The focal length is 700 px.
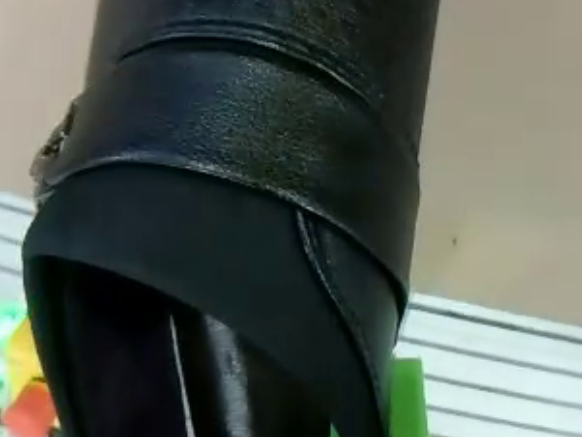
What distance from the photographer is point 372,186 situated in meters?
0.12

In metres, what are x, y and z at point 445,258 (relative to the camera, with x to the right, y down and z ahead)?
(0.063, 0.016, 0.282)

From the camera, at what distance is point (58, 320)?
134 millimetres

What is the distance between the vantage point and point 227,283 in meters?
0.10

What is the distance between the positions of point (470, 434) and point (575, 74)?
14.24 inches

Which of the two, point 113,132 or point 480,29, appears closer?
point 113,132

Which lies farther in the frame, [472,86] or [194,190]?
[472,86]

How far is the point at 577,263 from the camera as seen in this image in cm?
26.9

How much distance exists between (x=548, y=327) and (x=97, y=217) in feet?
1.33

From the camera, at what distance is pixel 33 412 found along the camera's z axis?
19.10 inches

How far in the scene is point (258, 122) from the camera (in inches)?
4.35

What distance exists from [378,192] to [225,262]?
0.098ft

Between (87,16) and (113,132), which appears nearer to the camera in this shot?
(113,132)

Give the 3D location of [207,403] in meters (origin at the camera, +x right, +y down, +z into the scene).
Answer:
(-0.020, 0.042, 0.157)

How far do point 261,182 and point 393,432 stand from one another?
0.06 meters

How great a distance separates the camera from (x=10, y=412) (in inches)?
19.07

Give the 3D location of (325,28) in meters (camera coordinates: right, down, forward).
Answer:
(0.006, -0.033, 0.120)

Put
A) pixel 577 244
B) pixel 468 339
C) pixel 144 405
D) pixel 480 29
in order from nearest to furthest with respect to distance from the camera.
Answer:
pixel 144 405
pixel 480 29
pixel 577 244
pixel 468 339

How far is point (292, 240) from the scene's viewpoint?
0.11 meters

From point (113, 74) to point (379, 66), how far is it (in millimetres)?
48

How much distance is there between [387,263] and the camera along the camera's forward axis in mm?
119

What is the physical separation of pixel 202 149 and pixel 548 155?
7.05 inches

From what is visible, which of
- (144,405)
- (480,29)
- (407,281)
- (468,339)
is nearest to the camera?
(407,281)
